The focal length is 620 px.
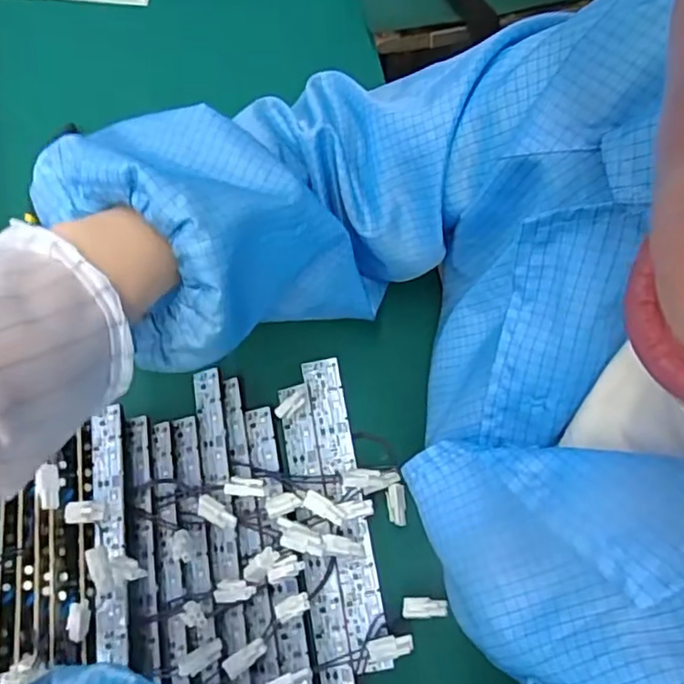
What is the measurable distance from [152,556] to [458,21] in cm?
44.5

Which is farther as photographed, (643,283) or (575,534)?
(575,534)

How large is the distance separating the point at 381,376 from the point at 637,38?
25.2cm

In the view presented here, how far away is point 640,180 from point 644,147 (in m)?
0.012

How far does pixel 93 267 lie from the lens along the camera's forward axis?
0.695 feet

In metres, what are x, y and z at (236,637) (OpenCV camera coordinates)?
(-0.063, 0.177, 0.368)

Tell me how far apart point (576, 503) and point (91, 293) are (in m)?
0.180

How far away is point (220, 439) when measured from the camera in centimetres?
38.8

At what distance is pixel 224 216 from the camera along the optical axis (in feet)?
0.791

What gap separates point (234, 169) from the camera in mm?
290

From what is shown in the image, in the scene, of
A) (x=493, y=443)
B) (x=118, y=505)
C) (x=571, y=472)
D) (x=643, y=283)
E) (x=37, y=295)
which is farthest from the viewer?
(x=118, y=505)

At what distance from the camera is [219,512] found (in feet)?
1.174

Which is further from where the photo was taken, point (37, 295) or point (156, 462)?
point (156, 462)

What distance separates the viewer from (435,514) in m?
0.293

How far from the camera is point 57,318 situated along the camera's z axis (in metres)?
0.189

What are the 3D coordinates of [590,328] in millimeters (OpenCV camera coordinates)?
(98, -5, 242)

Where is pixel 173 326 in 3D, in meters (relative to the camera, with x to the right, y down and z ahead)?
(-0.073, -0.007, 0.268)

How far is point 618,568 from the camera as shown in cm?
19.6

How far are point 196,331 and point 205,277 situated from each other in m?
0.029

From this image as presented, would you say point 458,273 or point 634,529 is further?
point 458,273

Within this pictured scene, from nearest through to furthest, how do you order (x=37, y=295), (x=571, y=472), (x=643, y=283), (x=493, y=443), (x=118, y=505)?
1. (x=643, y=283)
2. (x=37, y=295)
3. (x=571, y=472)
4. (x=493, y=443)
5. (x=118, y=505)

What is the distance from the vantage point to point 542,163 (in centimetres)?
27.6

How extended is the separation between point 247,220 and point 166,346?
0.069 metres
